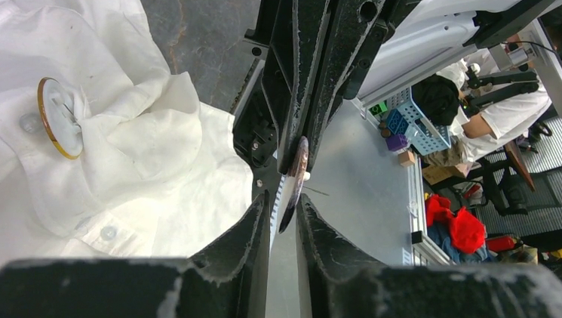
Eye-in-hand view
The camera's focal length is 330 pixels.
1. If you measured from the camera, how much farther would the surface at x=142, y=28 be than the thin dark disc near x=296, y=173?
26.1 centimetres.
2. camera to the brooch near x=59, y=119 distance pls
16.4 centimetres.
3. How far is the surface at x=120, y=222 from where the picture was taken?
29.3 centimetres.
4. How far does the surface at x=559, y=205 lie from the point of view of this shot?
367.5 centimetres.
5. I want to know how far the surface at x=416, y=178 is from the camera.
90.7 centimetres.
